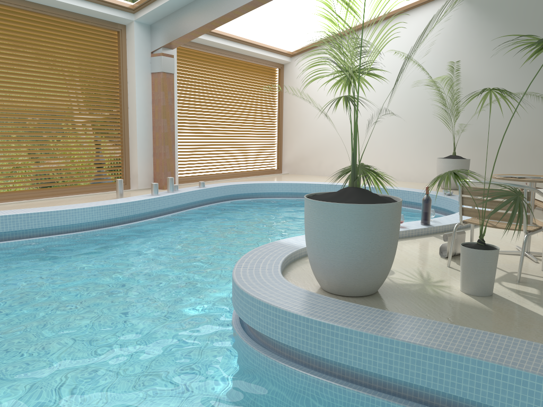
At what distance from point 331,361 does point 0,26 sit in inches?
282

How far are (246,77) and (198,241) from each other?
7.29m

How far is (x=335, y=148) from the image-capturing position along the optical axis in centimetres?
1235

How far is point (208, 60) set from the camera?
10.9 m

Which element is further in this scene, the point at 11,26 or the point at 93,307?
the point at 11,26

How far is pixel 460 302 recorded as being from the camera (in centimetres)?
306

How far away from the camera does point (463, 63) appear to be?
10.4m

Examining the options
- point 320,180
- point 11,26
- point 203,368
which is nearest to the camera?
point 203,368

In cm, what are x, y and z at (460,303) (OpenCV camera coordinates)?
(122, 65, 303)

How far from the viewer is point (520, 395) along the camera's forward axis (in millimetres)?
2025

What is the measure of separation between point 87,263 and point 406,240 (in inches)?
129

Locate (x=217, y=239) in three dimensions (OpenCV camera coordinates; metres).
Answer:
(-0.68, 0.45, 5.97)

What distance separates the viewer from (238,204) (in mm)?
9040

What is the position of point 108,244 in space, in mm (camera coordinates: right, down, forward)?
(-1952, 486, 5628)

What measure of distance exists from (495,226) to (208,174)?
8084mm

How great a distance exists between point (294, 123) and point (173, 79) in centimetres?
475

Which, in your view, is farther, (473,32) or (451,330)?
(473,32)

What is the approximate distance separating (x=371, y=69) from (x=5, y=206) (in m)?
5.46

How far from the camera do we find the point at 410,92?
11.1m

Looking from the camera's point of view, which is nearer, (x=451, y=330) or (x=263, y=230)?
(x=451, y=330)

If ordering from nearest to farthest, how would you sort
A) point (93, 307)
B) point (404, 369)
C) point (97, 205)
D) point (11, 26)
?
point (404, 369) < point (93, 307) < point (97, 205) < point (11, 26)

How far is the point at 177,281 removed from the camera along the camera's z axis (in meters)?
4.24

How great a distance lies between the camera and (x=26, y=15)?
23.9 ft
